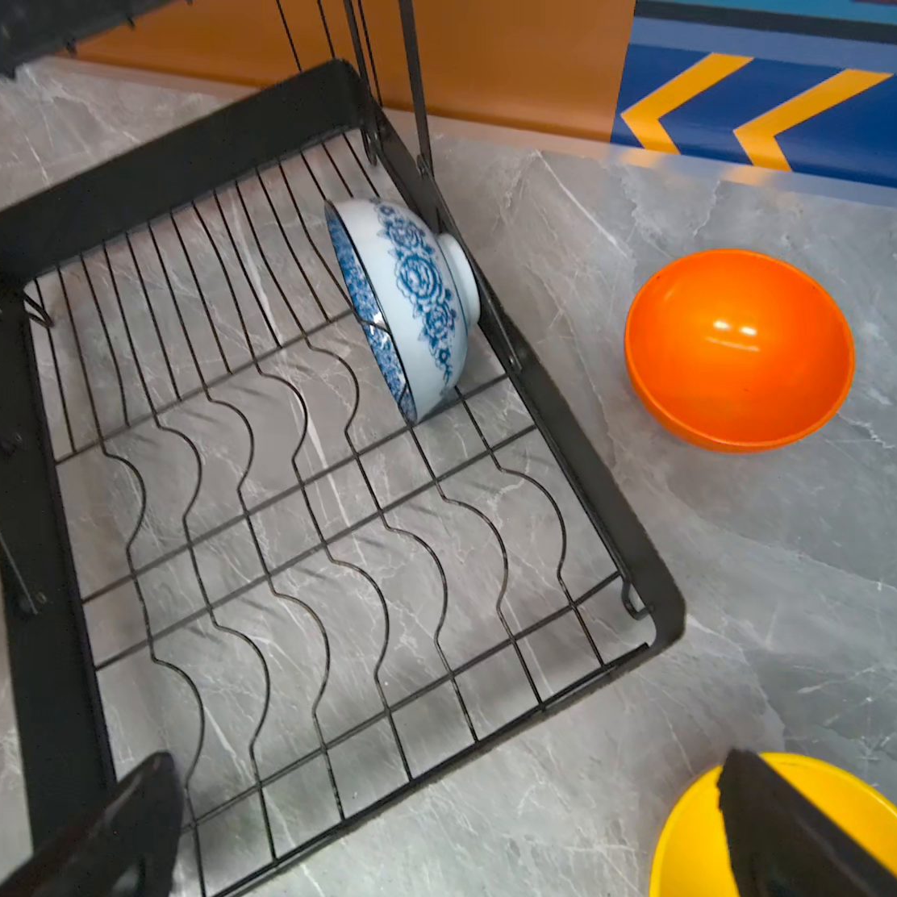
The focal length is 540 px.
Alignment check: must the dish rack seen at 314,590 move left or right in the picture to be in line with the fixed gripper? right
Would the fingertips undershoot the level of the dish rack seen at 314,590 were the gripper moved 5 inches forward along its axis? yes
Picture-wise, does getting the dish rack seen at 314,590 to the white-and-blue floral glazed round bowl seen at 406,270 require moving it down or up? up
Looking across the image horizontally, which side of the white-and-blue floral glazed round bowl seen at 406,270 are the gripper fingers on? right
